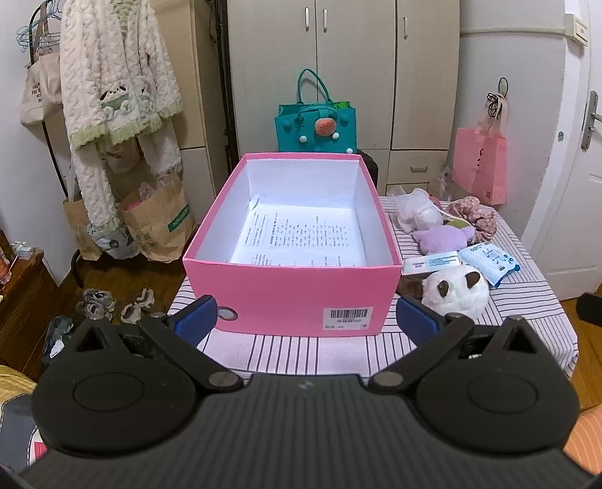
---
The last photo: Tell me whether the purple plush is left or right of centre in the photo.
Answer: Right.
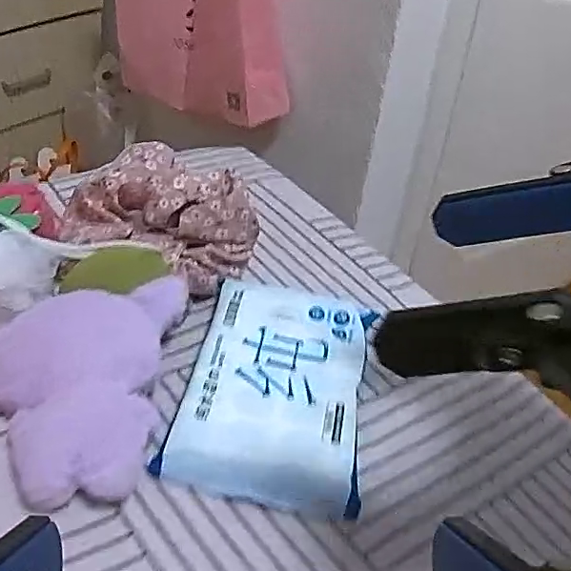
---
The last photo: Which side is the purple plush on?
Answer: Left.
